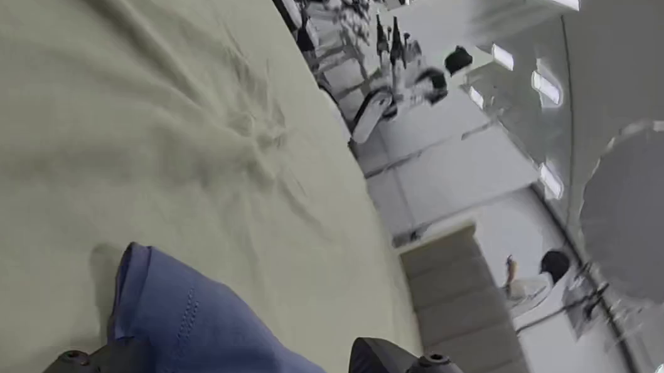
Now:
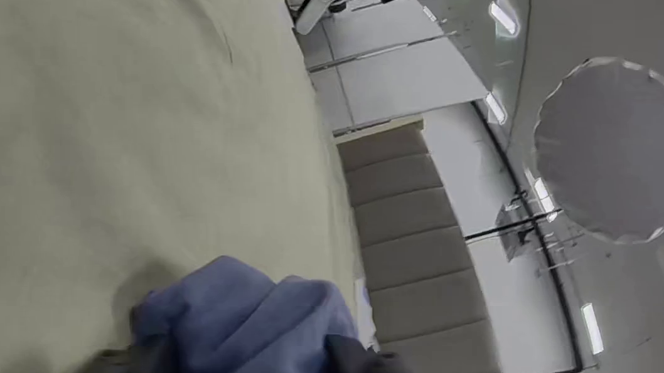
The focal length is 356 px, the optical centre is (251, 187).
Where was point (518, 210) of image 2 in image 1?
[583, 286]
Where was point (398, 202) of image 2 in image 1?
[456, 303]
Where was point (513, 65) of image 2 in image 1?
[563, 134]
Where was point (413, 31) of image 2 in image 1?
[464, 122]
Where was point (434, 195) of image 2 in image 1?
[488, 294]
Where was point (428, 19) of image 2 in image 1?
[476, 105]
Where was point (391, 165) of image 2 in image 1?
[450, 270]
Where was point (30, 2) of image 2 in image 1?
[281, 288]
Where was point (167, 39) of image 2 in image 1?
[311, 264]
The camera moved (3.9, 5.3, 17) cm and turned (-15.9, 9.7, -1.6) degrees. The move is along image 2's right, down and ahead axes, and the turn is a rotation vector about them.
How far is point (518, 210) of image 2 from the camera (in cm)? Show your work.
Match in image 1: (583, 286)
Lens distortion: too large to triangulate
Depth ~ 593.8 cm
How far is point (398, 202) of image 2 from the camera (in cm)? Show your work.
Match in image 1: (456, 303)
Lens distortion: too large to triangulate
Depth ~ 112.9 cm
